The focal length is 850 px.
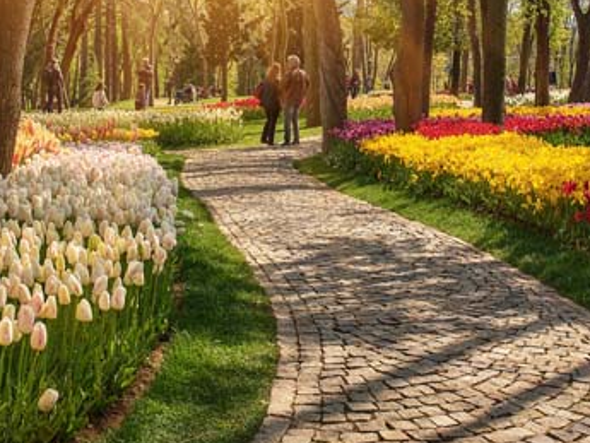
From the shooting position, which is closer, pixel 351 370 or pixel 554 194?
pixel 351 370

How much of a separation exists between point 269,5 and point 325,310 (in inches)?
1556

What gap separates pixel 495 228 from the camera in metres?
9.16

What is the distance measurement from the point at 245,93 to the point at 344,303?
203 ft

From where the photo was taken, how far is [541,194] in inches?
336

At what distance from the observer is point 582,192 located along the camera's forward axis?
797cm

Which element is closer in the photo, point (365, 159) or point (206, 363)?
point (206, 363)

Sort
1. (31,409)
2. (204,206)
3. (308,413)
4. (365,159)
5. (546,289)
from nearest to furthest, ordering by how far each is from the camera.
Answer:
(31,409) < (308,413) < (546,289) < (204,206) < (365,159)

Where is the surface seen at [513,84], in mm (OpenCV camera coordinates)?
(12698, -7914, 48126)

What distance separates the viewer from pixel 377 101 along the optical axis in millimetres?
32254

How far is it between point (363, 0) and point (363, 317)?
5028cm

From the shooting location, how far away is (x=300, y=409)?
4526 millimetres

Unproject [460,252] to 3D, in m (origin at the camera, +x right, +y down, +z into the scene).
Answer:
(1.63, 0.30, 8.33)

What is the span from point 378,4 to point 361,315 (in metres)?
32.7

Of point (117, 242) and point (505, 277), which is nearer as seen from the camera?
point (117, 242)

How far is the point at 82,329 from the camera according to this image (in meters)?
4.25

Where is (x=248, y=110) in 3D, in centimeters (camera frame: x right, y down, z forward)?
(-160, -390, 2978)

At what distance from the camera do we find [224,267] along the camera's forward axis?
296 inches

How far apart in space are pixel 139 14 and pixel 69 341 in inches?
2022

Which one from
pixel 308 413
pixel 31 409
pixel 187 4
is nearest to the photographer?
pixel 31 409

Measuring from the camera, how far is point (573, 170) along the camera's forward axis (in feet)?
28.9

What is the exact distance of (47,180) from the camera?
7.54 metres

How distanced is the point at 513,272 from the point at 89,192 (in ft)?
12.0
